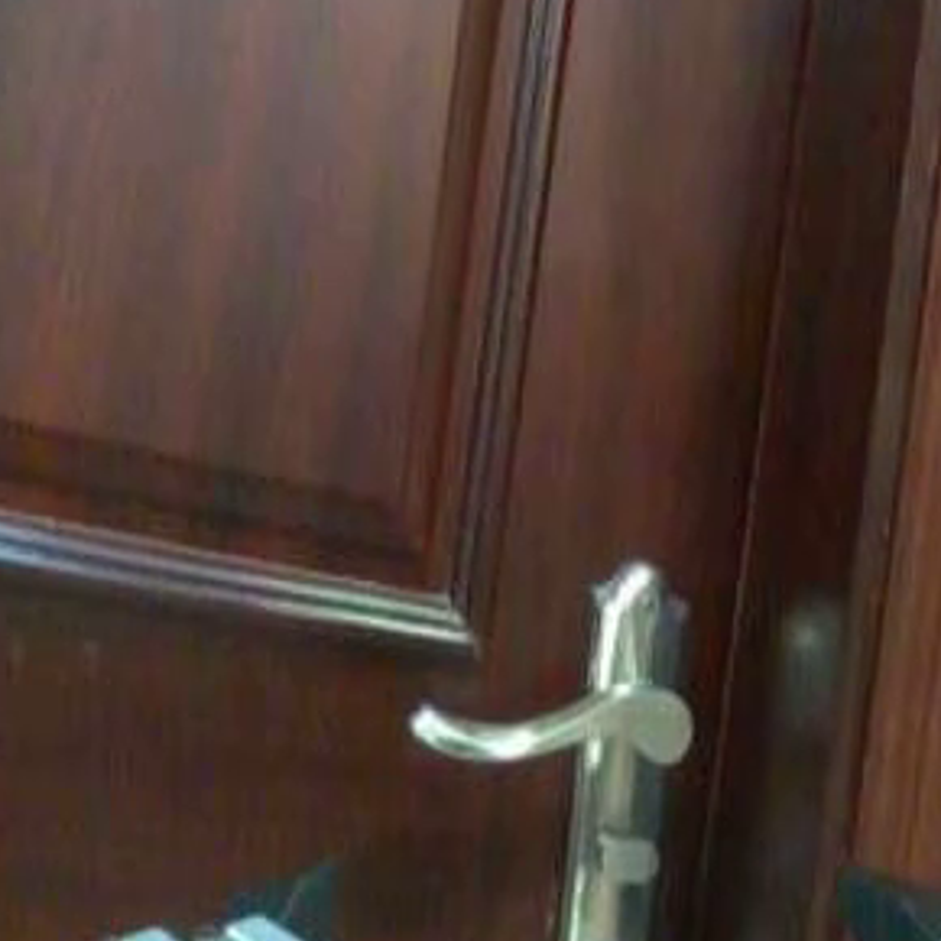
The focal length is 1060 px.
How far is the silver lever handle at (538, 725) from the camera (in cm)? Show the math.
Real size ≈ 12.6 cm
Endpoints: (410, 725), (692, 725)
Size in pixels = 692 − 410 = 282 px
Distance = focal length × real size / size in pixels = 1060 × 12.6 / 282 = 47.4 cm
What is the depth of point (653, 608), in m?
0.494
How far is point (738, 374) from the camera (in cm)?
50.6
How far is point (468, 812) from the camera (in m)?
0.482
